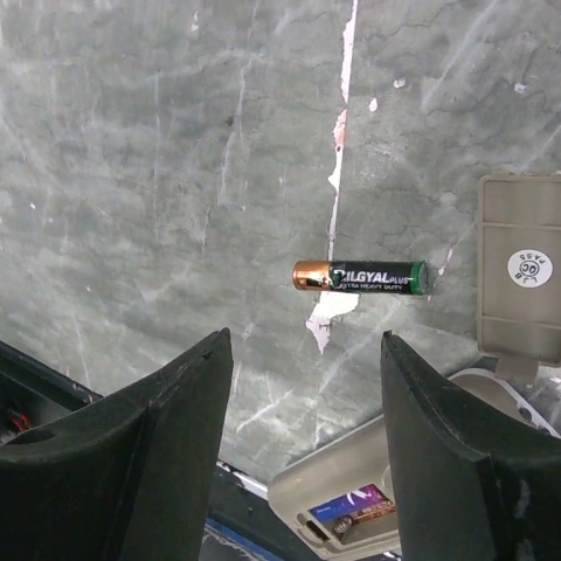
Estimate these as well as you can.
the flat beige cover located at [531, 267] horizontal offset from tool tip: Right by 6 cm
the flat beige cover depth value: 13 cm
the remote L/R of the gripper: Right
